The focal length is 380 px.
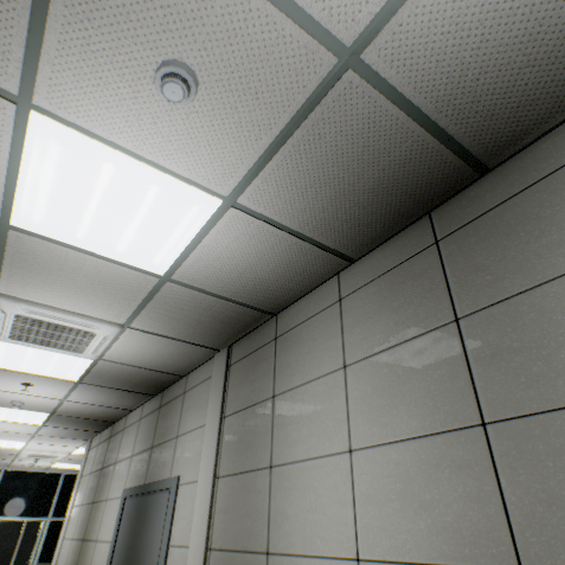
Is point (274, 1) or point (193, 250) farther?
point (193, 250)

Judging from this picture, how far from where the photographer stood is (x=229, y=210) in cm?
223

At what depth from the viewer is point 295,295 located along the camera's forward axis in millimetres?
3034

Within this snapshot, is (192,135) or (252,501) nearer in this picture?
(192,135)

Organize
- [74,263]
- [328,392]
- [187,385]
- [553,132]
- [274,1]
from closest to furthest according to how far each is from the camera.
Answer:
[274,1] → [553,132] → [328,392] → [74,263] → [187,385]

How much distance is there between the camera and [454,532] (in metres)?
1.54

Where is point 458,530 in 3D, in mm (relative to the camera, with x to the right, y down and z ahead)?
(715, 997, 1523)

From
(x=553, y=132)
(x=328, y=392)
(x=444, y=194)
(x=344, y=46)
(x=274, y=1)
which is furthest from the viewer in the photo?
(x=328, y=392)

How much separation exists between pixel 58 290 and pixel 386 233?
2.53 metres

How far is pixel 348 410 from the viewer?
2250mm

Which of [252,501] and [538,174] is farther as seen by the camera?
[252,501]

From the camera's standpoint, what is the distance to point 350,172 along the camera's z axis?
195 centimetres

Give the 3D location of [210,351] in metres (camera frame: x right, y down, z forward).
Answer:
(-0.75, 0.71, 4.05)

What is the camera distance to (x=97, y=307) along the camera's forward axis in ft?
10.8

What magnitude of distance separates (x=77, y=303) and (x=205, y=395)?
5.18ft

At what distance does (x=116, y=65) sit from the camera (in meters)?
1.54

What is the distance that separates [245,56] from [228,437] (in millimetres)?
2947

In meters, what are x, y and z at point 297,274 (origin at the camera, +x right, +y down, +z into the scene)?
(0.12, -0.06, 2.77)

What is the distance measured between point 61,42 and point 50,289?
2086 millimetres

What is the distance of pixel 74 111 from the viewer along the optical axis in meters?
1.73

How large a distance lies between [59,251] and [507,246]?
2703 millimetres

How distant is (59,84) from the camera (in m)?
1.62

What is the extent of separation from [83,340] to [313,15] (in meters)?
3.46
